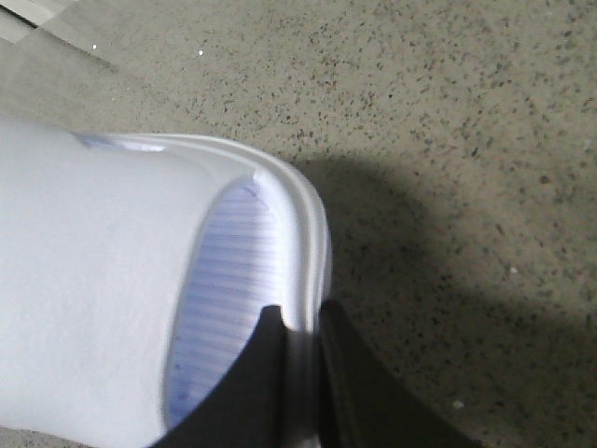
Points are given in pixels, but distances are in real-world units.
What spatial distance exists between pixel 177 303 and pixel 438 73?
143 mm

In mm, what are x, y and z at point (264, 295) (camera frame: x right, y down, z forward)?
(-12, 25, 143)

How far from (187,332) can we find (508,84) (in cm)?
14.8

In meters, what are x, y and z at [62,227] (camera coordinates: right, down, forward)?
(-0.088, 0.005, 0.169)

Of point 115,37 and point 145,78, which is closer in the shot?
point 145,78

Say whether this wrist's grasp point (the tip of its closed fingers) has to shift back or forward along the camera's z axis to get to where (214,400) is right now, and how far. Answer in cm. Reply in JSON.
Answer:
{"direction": "back", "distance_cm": 4.2}

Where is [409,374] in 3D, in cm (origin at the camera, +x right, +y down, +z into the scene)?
(3.8, 5.7, 16.3)

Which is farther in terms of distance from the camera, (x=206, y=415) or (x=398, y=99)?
(x=398, y=99)

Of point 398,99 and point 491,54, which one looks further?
point 398,99

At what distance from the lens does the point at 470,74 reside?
0.188 metres

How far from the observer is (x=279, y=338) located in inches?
3.69

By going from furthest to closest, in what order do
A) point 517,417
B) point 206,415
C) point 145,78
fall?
point 145,78 → point 517,417 → point 206,415

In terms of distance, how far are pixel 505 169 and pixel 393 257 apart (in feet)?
0.172

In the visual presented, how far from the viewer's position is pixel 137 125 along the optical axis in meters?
0.383

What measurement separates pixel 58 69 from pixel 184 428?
649 mm

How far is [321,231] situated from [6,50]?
101.0cm

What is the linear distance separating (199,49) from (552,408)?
1.067 ft

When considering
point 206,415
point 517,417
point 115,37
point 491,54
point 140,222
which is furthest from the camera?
point 115,37

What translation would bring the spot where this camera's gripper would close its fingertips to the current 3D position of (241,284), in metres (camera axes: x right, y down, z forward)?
(-0.020, -0.009, 0.030)

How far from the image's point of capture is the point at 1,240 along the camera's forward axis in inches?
6.64

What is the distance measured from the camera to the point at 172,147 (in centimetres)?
18.7

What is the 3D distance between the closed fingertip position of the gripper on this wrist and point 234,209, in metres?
0.053

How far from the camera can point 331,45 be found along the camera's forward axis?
0.252 metres

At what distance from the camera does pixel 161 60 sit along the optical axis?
39.4 centimetres

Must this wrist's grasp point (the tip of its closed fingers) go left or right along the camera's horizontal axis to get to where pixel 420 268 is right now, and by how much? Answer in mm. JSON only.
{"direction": "right", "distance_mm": 44}

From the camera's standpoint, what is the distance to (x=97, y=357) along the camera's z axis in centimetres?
15.0

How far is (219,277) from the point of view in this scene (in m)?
0.149
